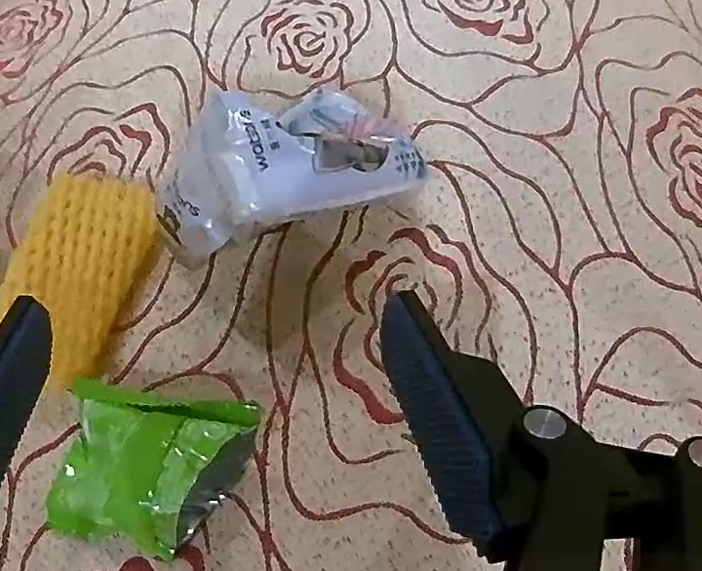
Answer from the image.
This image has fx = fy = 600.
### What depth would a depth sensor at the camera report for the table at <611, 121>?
0.236 m

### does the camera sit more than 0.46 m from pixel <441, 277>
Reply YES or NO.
NO

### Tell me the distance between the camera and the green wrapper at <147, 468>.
0.156 m

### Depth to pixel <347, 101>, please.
0.217 m

